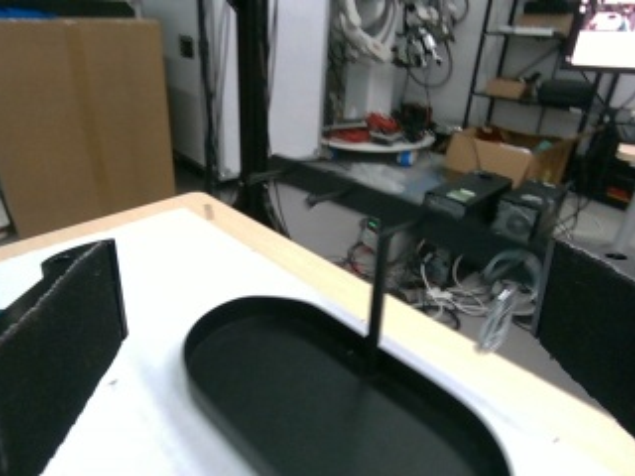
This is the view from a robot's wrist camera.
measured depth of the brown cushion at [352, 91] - Not in frame.
sensor-to-spot at pixel [592, 161] distance - 94 inches.
can see the tray - Yes.
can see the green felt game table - No.
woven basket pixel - No woven basket visible.
